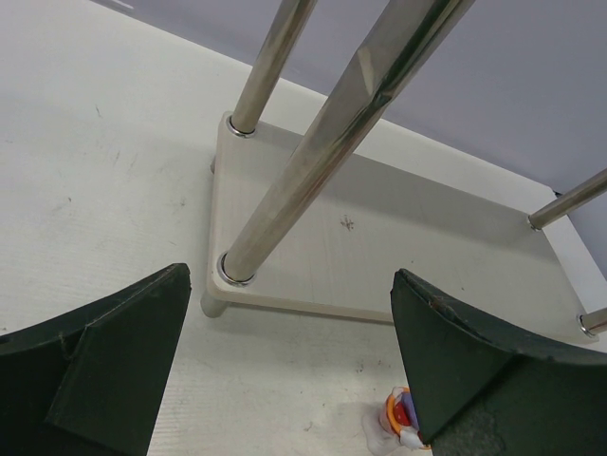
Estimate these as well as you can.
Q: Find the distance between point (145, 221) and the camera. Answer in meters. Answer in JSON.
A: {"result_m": 0.336}
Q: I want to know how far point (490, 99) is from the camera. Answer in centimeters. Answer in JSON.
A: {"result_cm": 63.9}
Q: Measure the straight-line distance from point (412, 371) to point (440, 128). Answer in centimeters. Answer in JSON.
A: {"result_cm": 64.7}
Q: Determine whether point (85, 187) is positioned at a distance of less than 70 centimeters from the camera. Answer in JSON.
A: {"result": true}
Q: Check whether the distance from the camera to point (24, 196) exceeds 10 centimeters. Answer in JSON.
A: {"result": true}
